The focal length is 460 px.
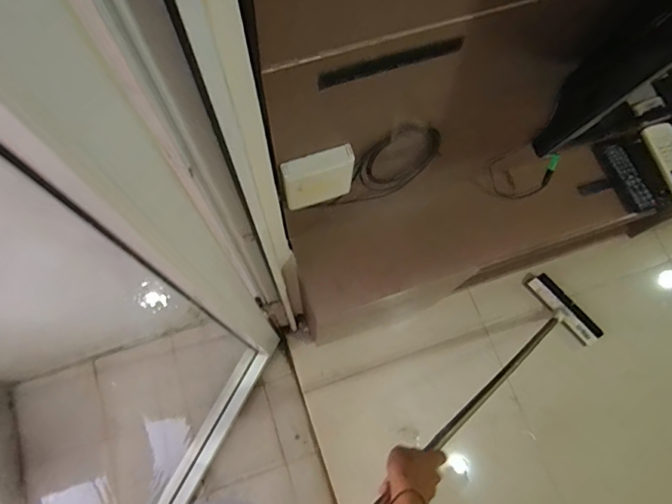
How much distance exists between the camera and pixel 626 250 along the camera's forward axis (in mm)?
1181

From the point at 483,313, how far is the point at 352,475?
1.741 feet

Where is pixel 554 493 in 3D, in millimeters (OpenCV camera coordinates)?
(565, 624, 1188)

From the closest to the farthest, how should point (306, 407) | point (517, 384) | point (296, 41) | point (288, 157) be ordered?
point (296, 41) → point (288, 157) → point (306, 407) → point (517, 384)

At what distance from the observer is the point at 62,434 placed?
1.152 meters

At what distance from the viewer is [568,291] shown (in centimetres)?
124.9

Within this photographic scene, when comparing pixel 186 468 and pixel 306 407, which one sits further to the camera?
pixel 306 407

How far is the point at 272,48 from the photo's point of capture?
14.21 inches

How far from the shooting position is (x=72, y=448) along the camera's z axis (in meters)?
1.153

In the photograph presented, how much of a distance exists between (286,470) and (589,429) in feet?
2.603

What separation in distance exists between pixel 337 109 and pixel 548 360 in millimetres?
1114

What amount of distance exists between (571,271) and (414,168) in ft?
2.709

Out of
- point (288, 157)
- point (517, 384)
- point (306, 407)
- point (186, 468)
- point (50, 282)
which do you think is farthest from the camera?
point (517, 384)

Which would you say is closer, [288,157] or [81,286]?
[288,157]

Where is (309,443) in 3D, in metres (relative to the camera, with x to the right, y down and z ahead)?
(-0.064, 0.469, 1.126)

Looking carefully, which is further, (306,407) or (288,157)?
(306,407)

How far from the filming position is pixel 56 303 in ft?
2.770

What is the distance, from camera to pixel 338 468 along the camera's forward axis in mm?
1106

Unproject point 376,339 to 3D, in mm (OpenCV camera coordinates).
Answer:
(104, 225, 1183)

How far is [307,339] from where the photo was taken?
3.838ft

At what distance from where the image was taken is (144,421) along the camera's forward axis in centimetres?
116.5

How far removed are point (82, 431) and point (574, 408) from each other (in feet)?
4.215

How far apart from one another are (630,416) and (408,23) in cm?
121.8
